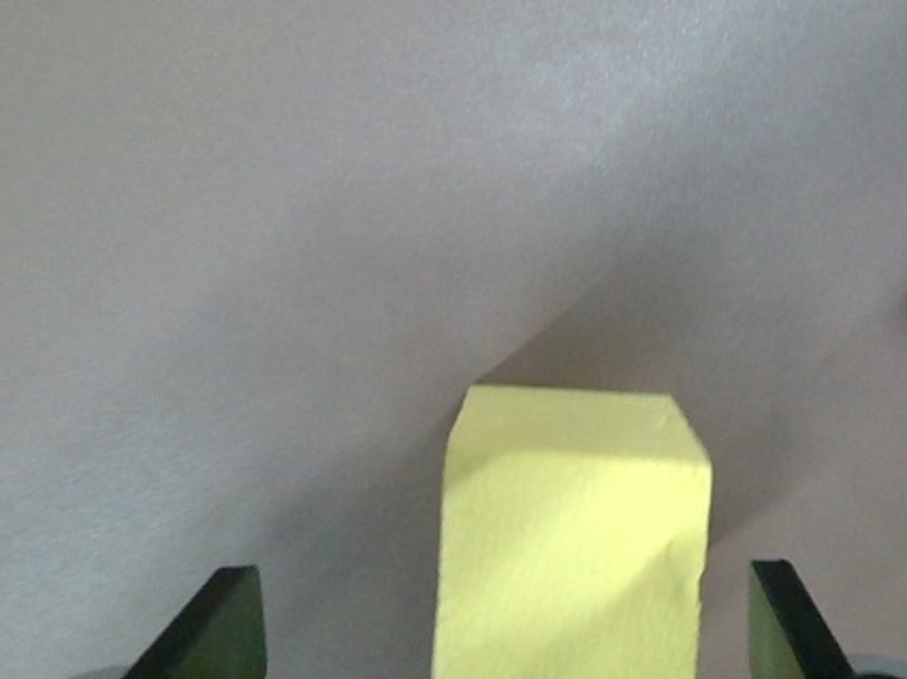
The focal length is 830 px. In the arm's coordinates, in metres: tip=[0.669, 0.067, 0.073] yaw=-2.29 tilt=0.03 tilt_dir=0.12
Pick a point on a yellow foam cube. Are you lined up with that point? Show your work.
Yellow foam cube: at (573, 545)
Where the gripper would land: (512, 547)
Gap right in the image ≈ 0.013 m
Gap up in the image ≈ 0.000 m
Image right, in the arm's axes = (cos(yaw), sin(yaw)) = (cos(-2.29), sin(-2.29)) = (-0.659, -0.752)
Image up, in the arm's axes = (-sin(yaw), cos(yaw)) = (0.752, -0.659)
Move = gap right × image right + gap up × image up = 0.013 × (-0.659, -0.752) + 0.000 × (0.752, -0.659) = (-0.009, -0.010) m
Target = tip + move = (0.669, 0.067) + (-0.009, -0.010) = (0.660, 0.057) m
Distance to move = √((-0.009)² + (-0.010)²) = 0.013 m
Lined up (within 0.02 m)? 0.013 < 0.02, so yes
